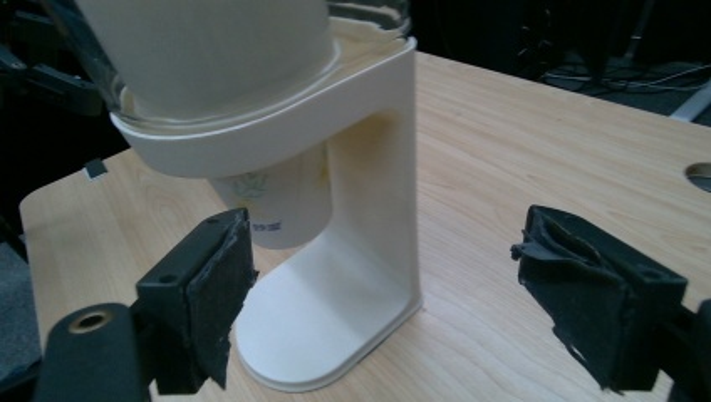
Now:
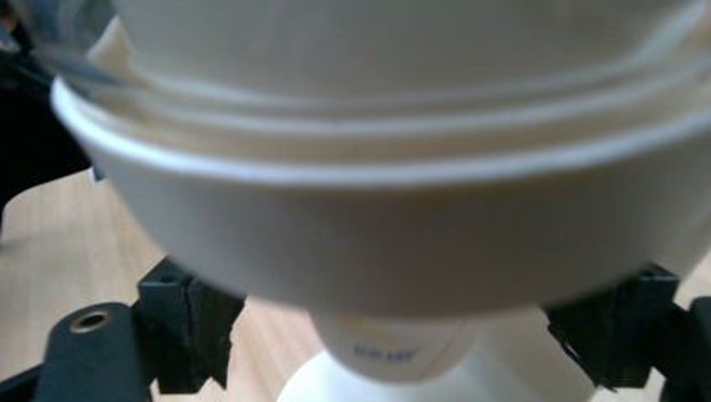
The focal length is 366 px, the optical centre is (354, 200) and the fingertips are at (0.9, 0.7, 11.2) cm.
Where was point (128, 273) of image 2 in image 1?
[130, 243]
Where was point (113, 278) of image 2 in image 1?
[119, 247]
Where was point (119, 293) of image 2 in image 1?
[127, 258]
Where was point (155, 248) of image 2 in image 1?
[150, 222]
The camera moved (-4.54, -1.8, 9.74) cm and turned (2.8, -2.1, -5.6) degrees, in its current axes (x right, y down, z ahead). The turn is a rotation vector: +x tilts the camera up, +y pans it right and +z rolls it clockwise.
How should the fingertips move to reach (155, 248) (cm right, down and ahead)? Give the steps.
In image 1: (150, 222)
Lens distortion: small
With the camera's turn undone = (150, 222) rotated by (-2.8, 2.1, 5.6) degrees = (165, 220)
Shift in y = 220 - 248 = -28 px
Pixels from centre = 220 - 200 = 20 px
Depth = (focal length × move down - pixels from centre × move ahead) / shift = (366 × (-1.8) - 20 × 9.74) / (-28) = (-658.8 - 194.8) / (-28) = -853.6 / (-28) = 30.5 cm
Right of the camera ≈ -16.8 cm
Down from the camera ≈ 4.0 cm
Offset = (right, down, depth) - fingertips = (-16.8, 4.0, 30.5) - (0.9, 0.7, 11.2) = (-17.7, 3.3, 19.3) cm
Between the fingers? no
